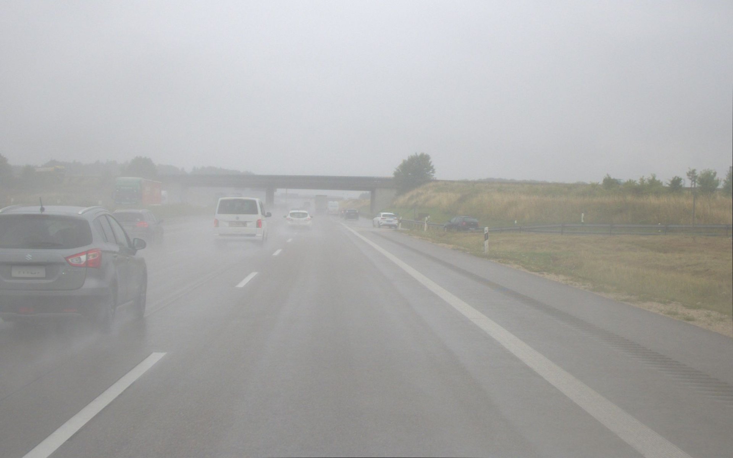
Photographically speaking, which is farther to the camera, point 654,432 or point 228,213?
point 228,213

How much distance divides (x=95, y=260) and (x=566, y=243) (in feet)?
142

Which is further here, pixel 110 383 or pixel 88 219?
pixel 88 219

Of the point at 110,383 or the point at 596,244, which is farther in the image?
the point at 596,244

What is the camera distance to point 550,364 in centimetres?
1288

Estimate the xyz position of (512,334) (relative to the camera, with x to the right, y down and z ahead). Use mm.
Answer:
(1802, 1329, 15863)

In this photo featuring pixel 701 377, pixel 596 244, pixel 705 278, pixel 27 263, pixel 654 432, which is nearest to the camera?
pixel 654 432

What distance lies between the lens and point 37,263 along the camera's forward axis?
528 inches

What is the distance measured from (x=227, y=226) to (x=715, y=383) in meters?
37.0

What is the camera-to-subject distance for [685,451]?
325 inches

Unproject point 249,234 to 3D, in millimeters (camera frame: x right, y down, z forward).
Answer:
(-4175, 355, 47582)

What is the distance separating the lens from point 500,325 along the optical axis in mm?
17007

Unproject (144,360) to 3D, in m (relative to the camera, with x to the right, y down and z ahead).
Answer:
(-2.21, 1.37, 13.20)

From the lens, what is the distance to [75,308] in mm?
13449

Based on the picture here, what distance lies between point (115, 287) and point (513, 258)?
26.9 meters

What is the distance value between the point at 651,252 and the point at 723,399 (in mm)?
34186

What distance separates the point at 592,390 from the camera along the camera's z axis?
11.0 m

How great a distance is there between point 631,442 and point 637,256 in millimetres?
34963

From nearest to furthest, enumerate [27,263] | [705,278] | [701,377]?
[701,377] < [27,263] < [705,278]

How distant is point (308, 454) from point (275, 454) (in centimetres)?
24

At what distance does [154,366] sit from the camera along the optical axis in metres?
12.3

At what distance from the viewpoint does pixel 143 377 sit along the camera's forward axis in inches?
453

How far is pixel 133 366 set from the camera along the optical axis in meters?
12.1
